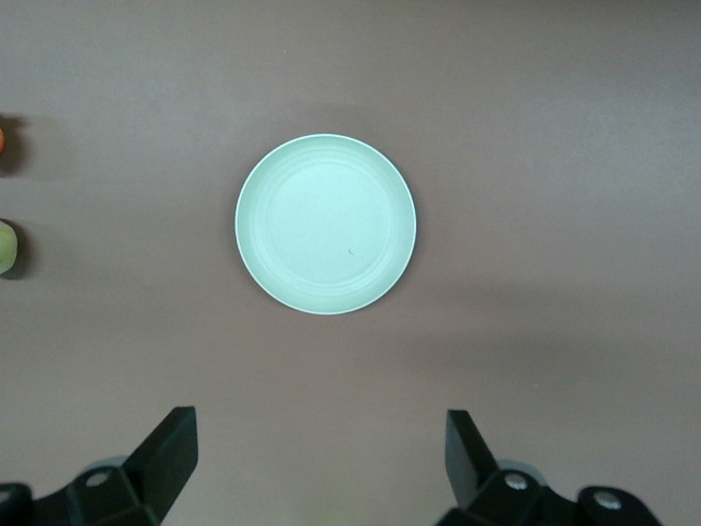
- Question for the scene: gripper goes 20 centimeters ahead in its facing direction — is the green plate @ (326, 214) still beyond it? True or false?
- True.
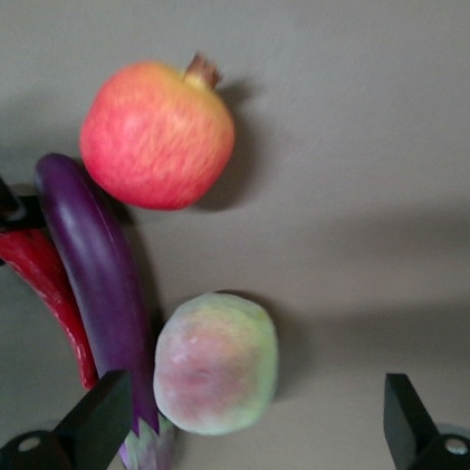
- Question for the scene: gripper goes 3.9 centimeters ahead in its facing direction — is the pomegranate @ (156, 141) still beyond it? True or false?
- True.
